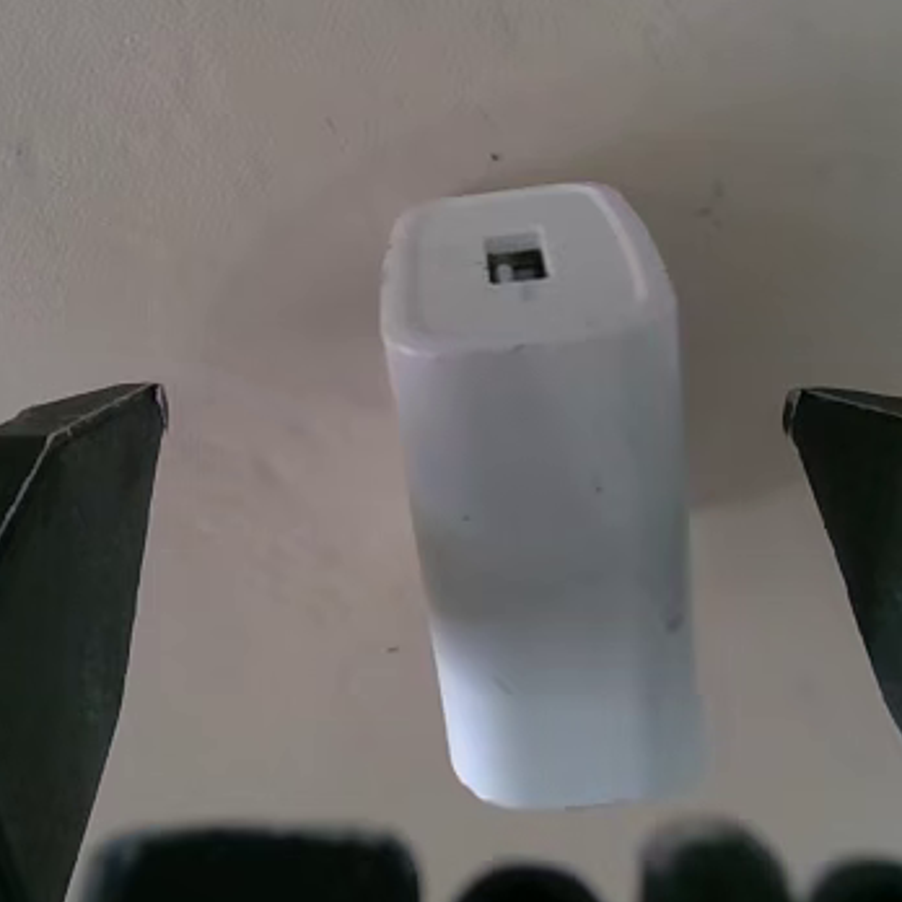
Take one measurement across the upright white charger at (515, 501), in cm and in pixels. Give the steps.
True size ~ 2.3 cm
Edges: (412, 515), (682, 481)
Apparent size = sqrt((682 - 412)**2 + (515 - 481)**2) = 272 px
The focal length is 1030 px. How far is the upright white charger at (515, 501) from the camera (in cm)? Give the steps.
Distance = focal length * true size / apparent size = 1030 * 2.3 / 272 = 8.7 cm
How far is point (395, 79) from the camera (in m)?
0.11
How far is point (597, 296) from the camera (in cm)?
8.6
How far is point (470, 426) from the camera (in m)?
0.08
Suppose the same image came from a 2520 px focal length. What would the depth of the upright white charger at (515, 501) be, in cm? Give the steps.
Distance = focal length * true size / apparent size = 2520 * 2.3 / 272 = 21.3 cm
